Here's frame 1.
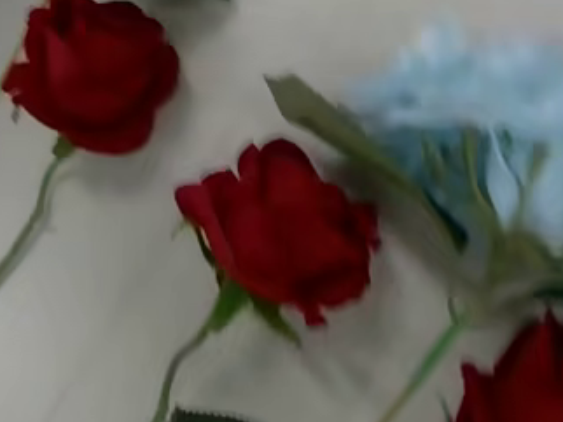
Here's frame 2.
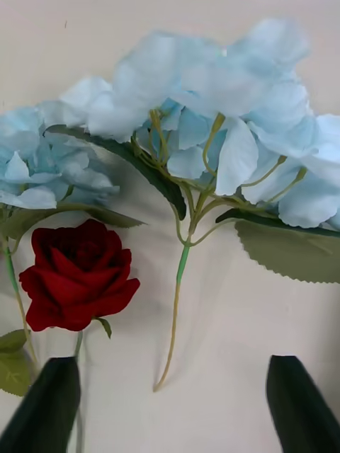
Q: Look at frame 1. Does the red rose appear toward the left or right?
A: left
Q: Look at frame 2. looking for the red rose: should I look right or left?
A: left
